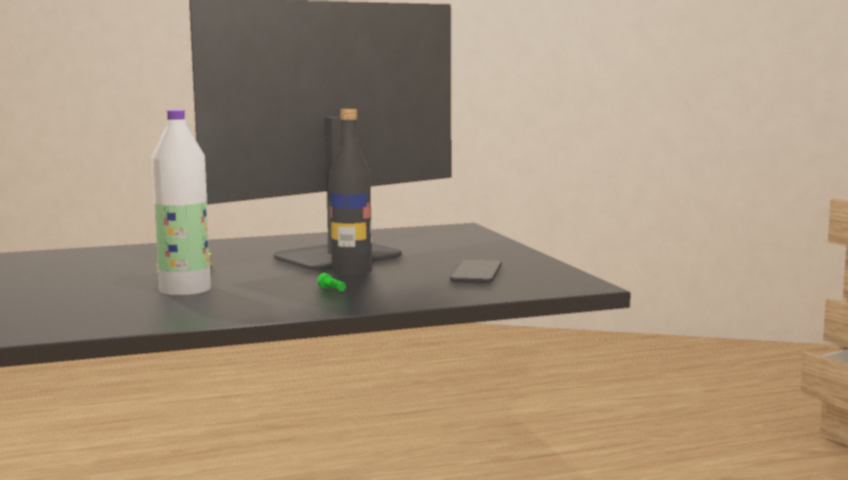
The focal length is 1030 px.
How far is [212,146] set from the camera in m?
1.856

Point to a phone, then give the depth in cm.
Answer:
(476, 271), 188.0 cm

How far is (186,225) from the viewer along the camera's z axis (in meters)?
1.739

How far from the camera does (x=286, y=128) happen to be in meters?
1.947

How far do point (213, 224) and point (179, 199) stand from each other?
2.905 m

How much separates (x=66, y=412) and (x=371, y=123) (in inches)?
71.57

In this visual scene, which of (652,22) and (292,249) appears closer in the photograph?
(292,249)

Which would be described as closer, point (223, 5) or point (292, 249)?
point (223, 5)

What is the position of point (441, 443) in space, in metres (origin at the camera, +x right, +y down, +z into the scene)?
(0.052, 0.601, 3.035)

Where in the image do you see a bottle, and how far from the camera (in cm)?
(180, 210), 173.1 cm

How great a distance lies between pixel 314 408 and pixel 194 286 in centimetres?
164.5

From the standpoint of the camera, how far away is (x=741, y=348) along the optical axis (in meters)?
3.957

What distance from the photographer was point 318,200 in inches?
174.63

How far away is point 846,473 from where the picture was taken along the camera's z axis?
2798 mm

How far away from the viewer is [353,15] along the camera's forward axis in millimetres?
2005

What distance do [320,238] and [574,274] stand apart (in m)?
0.635

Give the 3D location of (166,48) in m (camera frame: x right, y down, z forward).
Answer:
(-1.124, -0.836, 4.488)

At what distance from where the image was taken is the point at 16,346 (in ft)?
4.792

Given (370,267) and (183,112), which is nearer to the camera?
(183,112)
